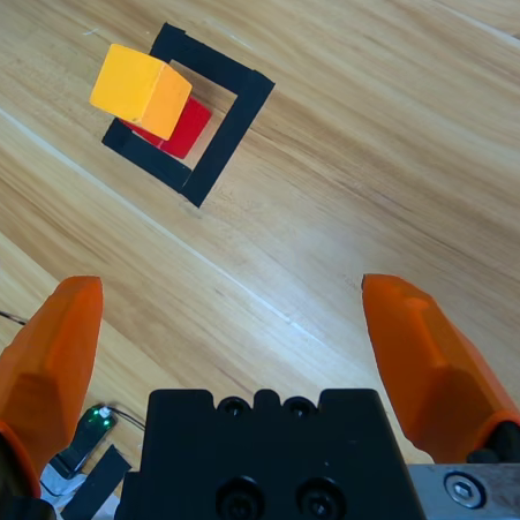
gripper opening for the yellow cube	0.053 metres
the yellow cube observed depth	0.258 metres
